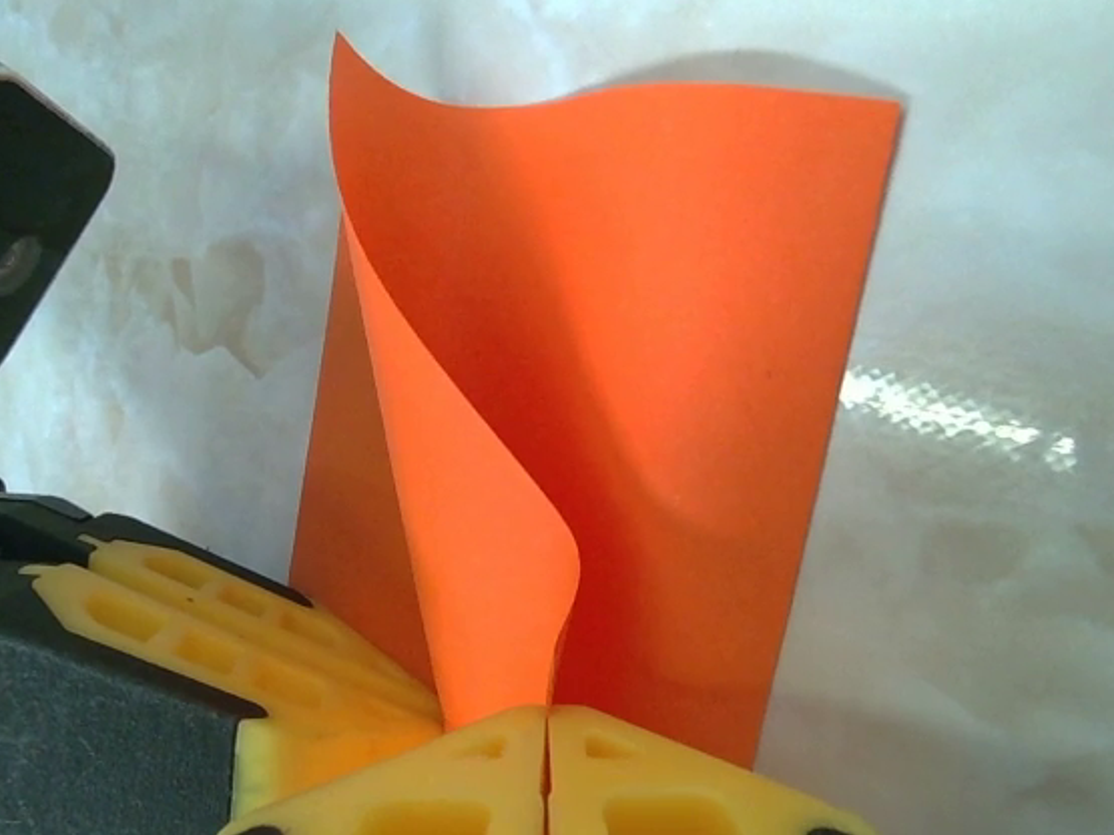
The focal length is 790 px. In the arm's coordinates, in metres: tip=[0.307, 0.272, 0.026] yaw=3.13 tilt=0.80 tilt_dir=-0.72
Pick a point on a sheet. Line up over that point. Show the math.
Sheet: at (707, 358)
Where the gripper would land: (616, 716)
Error right in the image ≈ 0.014 m
Error up in the image ≈ 0.045 m
Image right, in the arm's axes = (cos(yaw), sin(yaw)) = (cos(3.13), sin(3.13)) = (-1.000, 0.012)
Image up, in the arm's axes = (-sin(yaw), cos(yaw)) = (-0.012, -1.000)
Move = error right * image right + error up * image up = 0.014 * (-1.000, 0.012) + 0.045 * (-0.012, -1.000) = (-0.015, -0.045) m
New position = tip + move = (0.307, 0.272) + (-0.015, -0.045) = (0.292, 0.227) m
Distance to move = sqrt((-0.015)^2 + (-0.045)^2) = 0.047 m
Lined up already (within 0.02 m)? 0.047 >= 0.02, so no
